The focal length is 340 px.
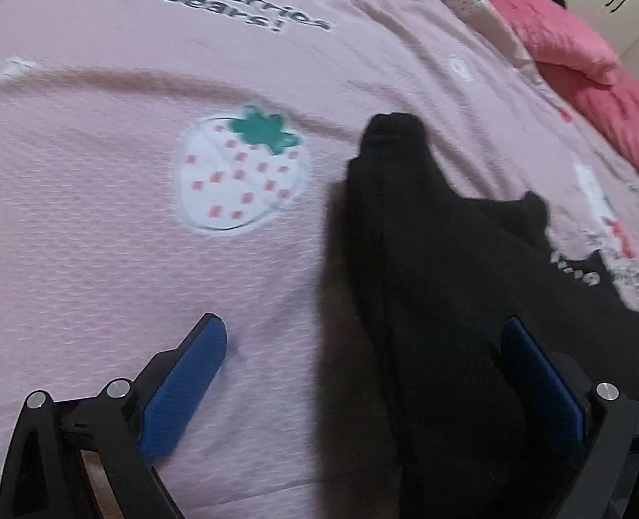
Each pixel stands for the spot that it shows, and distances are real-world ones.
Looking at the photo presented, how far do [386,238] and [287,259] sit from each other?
40 mm

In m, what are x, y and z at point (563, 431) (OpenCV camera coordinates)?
(0.059, 0.046, 0.061)

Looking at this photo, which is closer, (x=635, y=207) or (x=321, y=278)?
(x=321, y=278)

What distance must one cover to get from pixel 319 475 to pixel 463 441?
0.05m

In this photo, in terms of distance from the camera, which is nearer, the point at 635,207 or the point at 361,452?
the point at 361,452

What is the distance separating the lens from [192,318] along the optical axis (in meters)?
0.11

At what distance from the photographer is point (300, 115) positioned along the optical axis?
174 mm

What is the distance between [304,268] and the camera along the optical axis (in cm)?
13.8

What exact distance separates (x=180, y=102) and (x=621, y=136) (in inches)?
44.99

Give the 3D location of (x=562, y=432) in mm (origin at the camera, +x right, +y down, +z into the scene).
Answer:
(59, 46, 61)

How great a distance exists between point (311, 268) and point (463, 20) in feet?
1.63

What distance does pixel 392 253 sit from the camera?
0.423 feet

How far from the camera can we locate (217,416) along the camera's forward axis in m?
0.10

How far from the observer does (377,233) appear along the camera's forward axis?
0.13 meters

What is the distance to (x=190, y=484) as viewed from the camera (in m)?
0.09

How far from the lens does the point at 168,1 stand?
178 millimetres

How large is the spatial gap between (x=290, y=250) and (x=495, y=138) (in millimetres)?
236

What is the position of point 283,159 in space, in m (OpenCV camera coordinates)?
(-0.018, -0.047, 0.158)

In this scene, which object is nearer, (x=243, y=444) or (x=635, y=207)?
(x=243, y=444)

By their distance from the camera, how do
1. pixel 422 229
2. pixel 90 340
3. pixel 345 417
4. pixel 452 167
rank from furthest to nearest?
pixel 452 167 > pixel 422 229 > pixel 345 417 > pixel 90 340

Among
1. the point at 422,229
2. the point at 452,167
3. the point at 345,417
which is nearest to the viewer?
the point at 345,417

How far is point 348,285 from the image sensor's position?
0.468 ft

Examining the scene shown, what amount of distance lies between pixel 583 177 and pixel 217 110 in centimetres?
47.9
